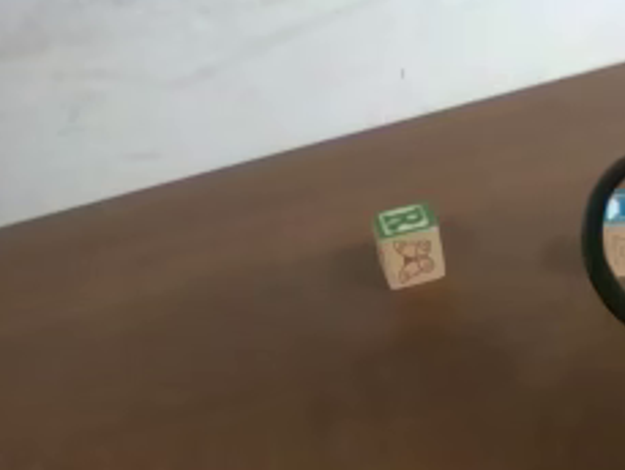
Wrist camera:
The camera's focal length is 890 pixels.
<question>Estimate the true distance between the spot at pixel (137, 370) and the spot at pixel (511, 323). Answer in cm. Leave out the unit.</question>
<answer>18.3</answer>
<question>I wonder if the spot at pixel (159, 189) is further away from the camera than the spot at pixel (511, 323).</question>
<answer>Yes.</answer>
<question>What's the distance from my viewpoint to the spot at pixel (31, 192) (cm)? Leave out the unit.</question>
<answer>62.1</answer>
<question>What is the distance between the camera and the spot at pixel (137, 370) (cm)? Leave out the unit.</question>
<answer>44.1</answer>
